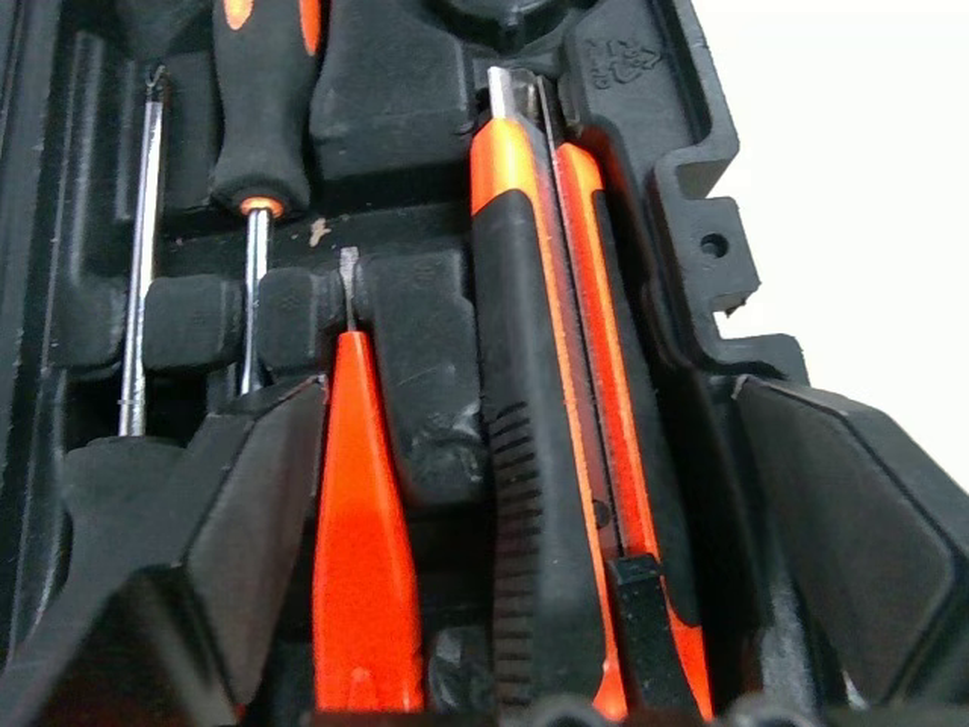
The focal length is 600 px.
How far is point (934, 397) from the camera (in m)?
0.122
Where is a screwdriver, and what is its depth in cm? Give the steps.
Position in the image: (267, 41)
Endpoints: (215, 196), (309, 196)
Span in pixels = 309 - 215 = 94 px
Real span ≈ 1.9 cm
Depth = focal length × real span / span in pixels = 600 × 1.9 / 94 = 12.1 cm
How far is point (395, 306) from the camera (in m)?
0.112
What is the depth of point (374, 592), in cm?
9.8
